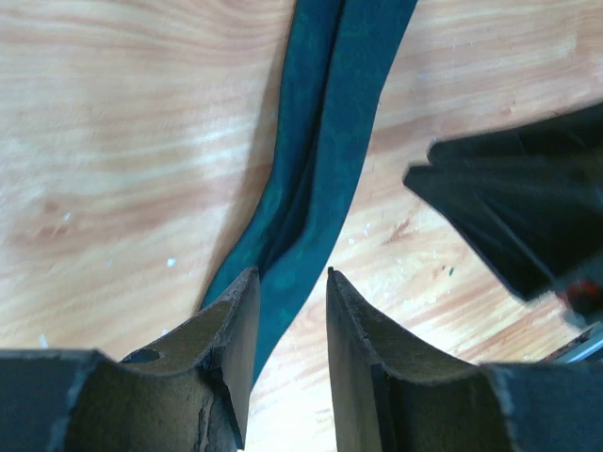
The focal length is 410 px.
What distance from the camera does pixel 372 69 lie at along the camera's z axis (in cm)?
21.5

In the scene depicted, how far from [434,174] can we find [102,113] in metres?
0.146

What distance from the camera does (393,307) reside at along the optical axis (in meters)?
0.287

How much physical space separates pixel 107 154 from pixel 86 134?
0.46 inches

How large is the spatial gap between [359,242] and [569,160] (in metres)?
0.129

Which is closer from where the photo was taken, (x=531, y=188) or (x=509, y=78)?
(x=531, y=188)

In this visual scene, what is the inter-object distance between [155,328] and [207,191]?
0.077 m

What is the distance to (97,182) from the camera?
0.176m

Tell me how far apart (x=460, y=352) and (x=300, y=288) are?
18.8cm

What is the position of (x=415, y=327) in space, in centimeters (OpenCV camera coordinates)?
(8.6, 7.6, 30.5)

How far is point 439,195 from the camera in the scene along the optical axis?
18.8 centimetres

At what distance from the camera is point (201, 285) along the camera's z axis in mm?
214

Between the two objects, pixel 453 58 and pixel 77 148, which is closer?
pixel 77 148

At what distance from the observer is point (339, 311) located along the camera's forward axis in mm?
103

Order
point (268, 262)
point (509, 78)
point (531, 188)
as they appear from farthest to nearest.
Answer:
point (509, 78), point (268, 262), point (531, 188)

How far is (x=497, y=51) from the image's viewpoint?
25.8cm

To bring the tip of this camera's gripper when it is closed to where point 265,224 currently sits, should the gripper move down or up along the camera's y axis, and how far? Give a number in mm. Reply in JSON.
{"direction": "up", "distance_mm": 19}

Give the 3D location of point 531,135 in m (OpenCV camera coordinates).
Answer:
(0.096, -0.038, 0.169)

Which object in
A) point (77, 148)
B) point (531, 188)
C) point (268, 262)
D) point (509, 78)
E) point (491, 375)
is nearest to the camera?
point (491, 375)

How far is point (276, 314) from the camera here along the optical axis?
23.2 cm

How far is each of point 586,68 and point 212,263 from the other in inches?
12.04

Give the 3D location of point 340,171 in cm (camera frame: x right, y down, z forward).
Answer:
(2.1, -2.9, 22.0)

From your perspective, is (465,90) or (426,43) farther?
(465,90)

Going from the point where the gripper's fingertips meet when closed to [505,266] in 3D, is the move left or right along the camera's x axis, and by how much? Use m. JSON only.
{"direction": "right", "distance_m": 0.094}

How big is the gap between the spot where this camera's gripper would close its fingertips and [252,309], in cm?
4.0

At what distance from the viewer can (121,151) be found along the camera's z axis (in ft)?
0.579

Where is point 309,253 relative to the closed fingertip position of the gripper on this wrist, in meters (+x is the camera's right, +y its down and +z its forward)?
(0.008, -0.003, 0.075)
